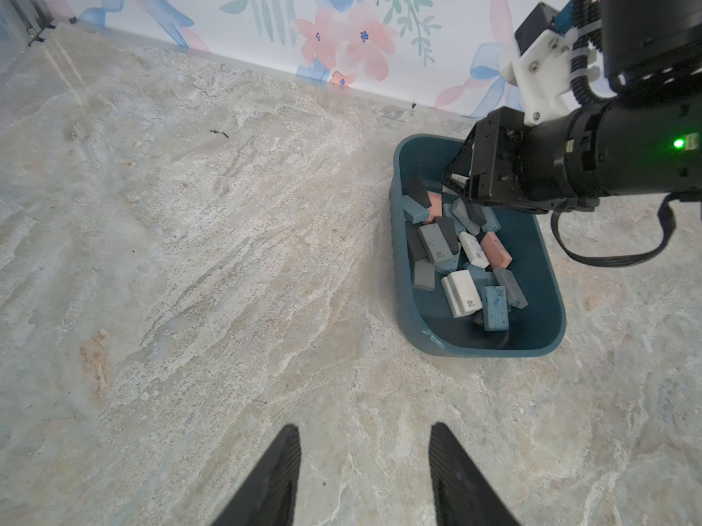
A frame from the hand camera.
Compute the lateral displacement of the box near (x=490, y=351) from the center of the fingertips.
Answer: right by 4.1 in
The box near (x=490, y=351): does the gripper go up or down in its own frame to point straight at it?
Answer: down
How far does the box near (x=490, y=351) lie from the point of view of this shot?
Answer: roughly 9.9 in
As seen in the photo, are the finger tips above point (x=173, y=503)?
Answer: yes
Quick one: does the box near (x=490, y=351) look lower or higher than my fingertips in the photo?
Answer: higher
